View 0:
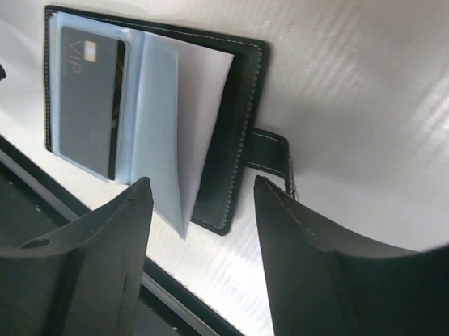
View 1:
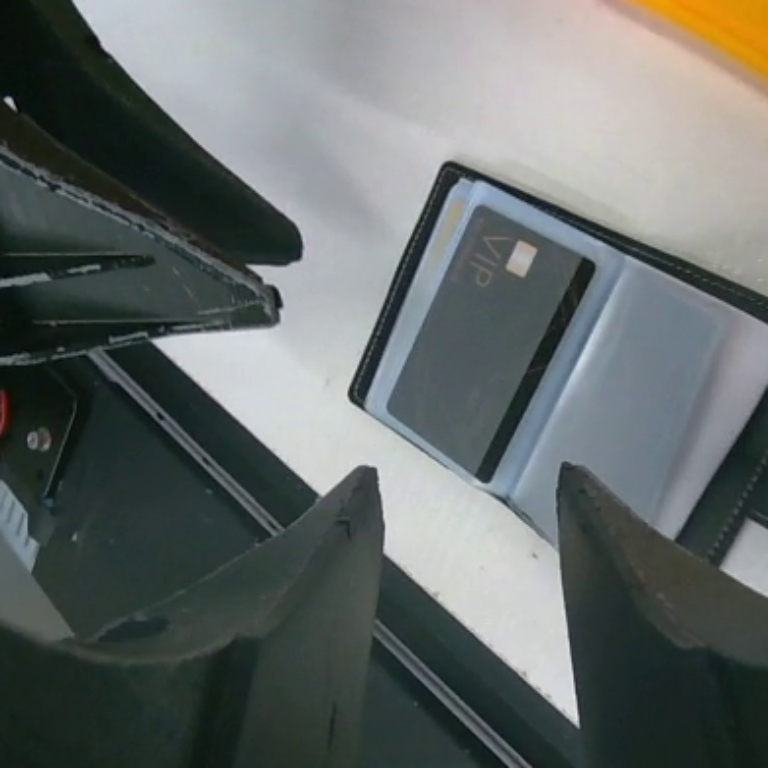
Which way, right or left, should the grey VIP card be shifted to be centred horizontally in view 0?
right

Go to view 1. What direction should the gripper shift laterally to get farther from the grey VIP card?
left

